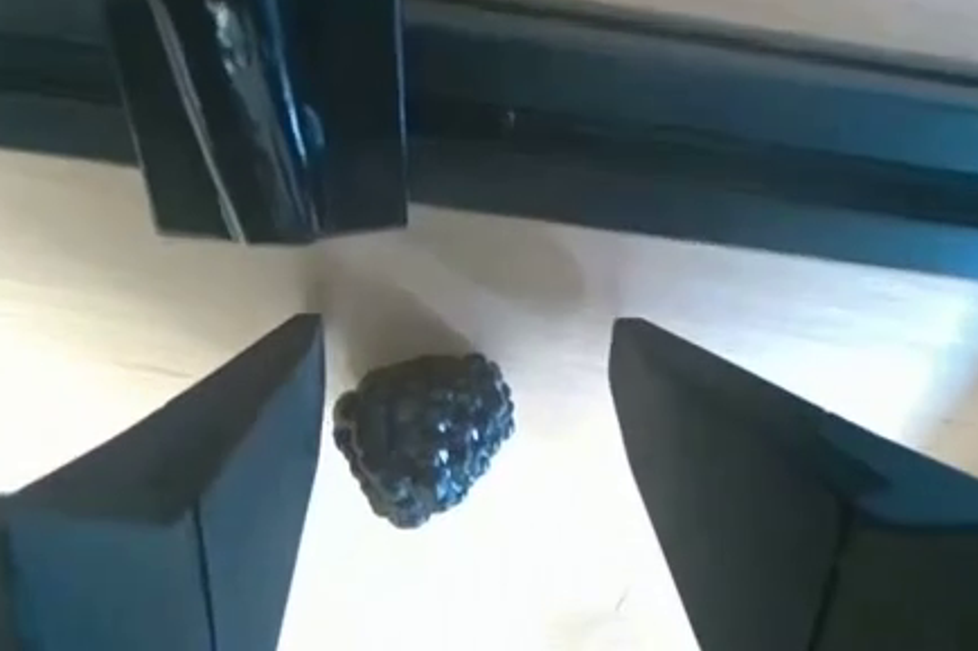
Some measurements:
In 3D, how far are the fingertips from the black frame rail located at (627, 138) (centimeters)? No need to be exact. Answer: about 5 centimeters
